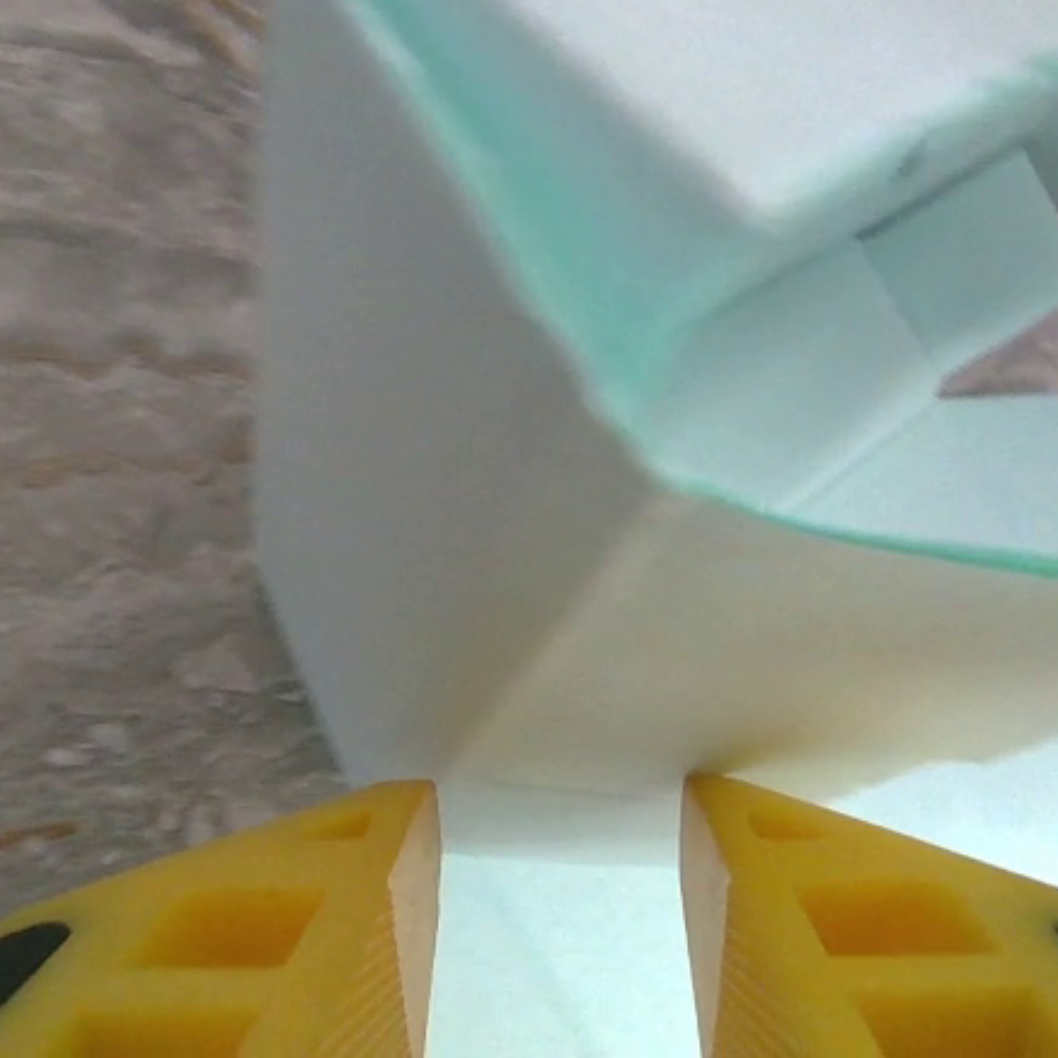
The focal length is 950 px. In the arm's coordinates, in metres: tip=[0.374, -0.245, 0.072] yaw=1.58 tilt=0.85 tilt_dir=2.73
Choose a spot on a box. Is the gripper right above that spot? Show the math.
Box: pixel (461, 502)
Where the gripper would land: (500, 829)
Error right in the picture ≈ -0.022 m
Error up in the picture ≈ 0.024 m
Picture right, in the arm's axes = (cos(yaw), sin(yaw)) = (cos(1.58), sin(1.58)) = (-0.009, 1.000)
Picture up, in the arm's axes = (-sin(yaw), cos(yaw)) = (-1.000, -0.009)
Move = error right × picture right + error up × picture up = -0.022 × (-0.009, 1.000) + 0.024 × (-1.000, -0.009) = (-0.024, -0.022) m
New position = tip + move = (0.374, -0.245) + (-0.024, -0.022) = (0.350, -0.267) m
Length of the move = √((-0.024)² + (-0.022)²) = 0.033 m
Lined up (within 0.02 m)? 0.033 ≥ 0.02, so no
